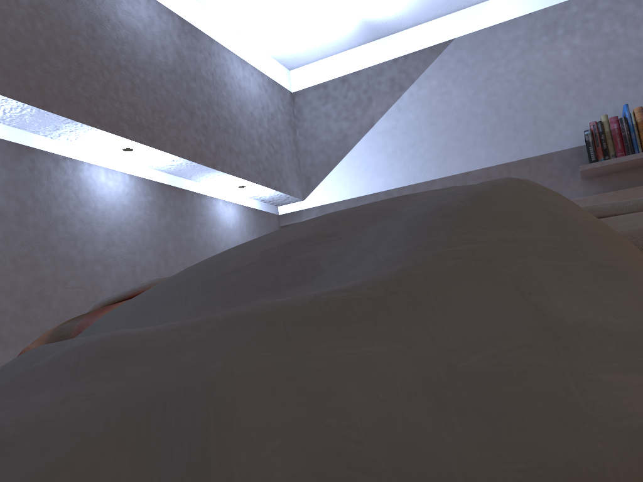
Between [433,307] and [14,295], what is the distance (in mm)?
2248

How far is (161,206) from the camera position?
2.97 meters

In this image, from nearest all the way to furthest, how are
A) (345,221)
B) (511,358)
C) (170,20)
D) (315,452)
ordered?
(315,452) < (511,358) < (345,221) < (170,20)

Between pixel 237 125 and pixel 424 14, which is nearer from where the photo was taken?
pixel 237 125

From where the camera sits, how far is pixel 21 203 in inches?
88.0

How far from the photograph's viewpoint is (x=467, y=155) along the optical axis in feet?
11.5

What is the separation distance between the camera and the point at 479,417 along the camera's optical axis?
225mm

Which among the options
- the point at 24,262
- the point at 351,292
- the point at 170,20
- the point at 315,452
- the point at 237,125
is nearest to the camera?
the point at 315,452

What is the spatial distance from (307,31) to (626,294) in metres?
3.68

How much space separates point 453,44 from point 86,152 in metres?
2.38

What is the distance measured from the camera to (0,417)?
230 millimetres

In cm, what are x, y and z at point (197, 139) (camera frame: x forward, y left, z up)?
(299, 67, 55)

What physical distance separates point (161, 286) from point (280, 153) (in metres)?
3.46

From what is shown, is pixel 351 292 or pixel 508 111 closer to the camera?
pixel 351 292

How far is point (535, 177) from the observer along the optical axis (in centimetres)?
332

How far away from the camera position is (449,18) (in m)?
3.66

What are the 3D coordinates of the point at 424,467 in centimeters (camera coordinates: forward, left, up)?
(21, -4, -9)

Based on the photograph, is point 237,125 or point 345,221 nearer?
point 345,221

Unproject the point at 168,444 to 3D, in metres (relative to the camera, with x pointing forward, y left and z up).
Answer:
(0.22, 0.06, -0.08)

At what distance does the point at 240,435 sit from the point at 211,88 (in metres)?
3.19

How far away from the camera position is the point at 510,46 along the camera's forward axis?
3467 millimetres

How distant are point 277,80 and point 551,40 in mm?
1812

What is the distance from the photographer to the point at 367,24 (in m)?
3.68
